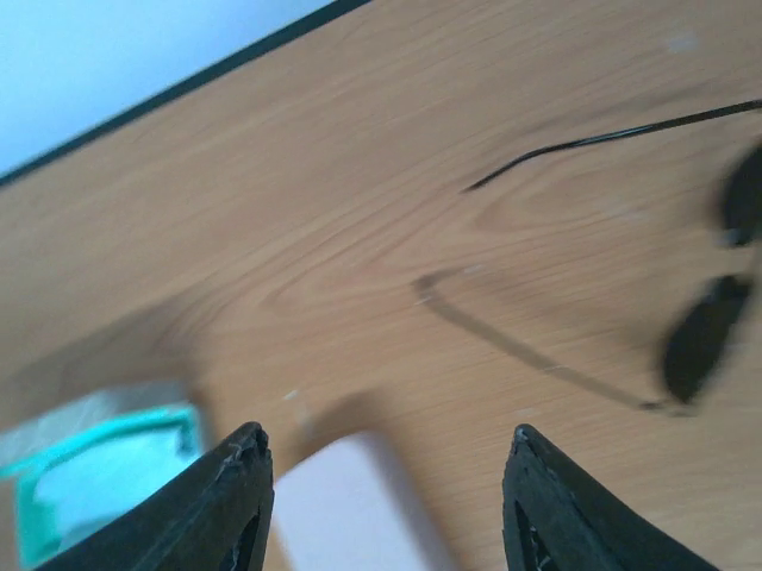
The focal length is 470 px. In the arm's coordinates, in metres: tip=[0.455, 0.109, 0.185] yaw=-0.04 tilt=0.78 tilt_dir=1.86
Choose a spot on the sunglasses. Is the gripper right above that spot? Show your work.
Sunglasses: at (697, 339)
Spot straight below the gripper: (486, 414)
Offset right in the image ~ 0.106 m
Offset up in the image ~ 0.035 m
Image right, in the arm's axes = (cos(yaw), sin(yaw)) = (cos(-0.04), sin(-0.04)) = (0.999, -0.040)
Image up, in the arm's axes = (-sin(yaw), cos(yaw)) = (0.040, 0.999)
Move = offset right * image right + offset up * image up = 0.106 * (0.999, -0.040) + 0.035 * (0.040, 0.999) = (0.107, 0.031) m
Target = tip + move = (0.455, 0.109) + (0.107, 0.031) = (0.562, 0.140) m
Length of the move = sqrt(0.107**2 + 0.031**2) = 0.111 m
Lined up (within 0.02 m)? 0.111 >= 0.02, so no
